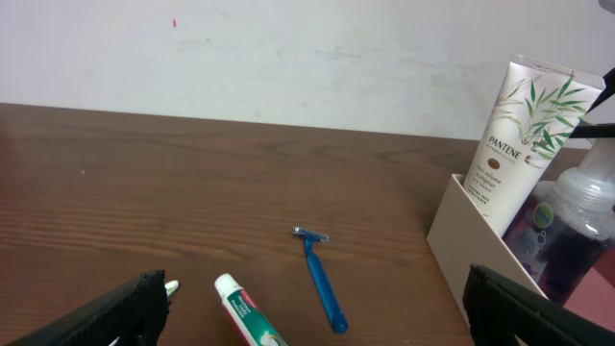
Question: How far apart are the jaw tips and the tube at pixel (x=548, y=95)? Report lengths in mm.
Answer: Estimated at 245 mm.

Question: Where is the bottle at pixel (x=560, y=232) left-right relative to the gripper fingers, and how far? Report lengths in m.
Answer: About 0.208 m to the right.

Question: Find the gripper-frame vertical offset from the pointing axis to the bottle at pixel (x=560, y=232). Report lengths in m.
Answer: In the gripper's frame, the vertical correction needed to align with the bottle at pixel (x=560, y=232) is 0.084 m down.

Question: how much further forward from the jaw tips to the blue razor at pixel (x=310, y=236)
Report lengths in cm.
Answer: Close to 21.4 cm.

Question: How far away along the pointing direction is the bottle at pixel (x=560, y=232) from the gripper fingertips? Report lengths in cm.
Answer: Something like 13.8 cm.

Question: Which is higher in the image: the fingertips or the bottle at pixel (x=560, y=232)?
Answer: In the image, the bottle at pixel (x=560, y=232) appears higher than the fingertips.

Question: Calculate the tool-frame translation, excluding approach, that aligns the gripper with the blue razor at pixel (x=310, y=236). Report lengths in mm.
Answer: It's 1 mm to the right and 147 mm down in the gripper's frame.

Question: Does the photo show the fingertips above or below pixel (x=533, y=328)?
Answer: The fingertips appear above pixel (x=533, y=328) in the photo.

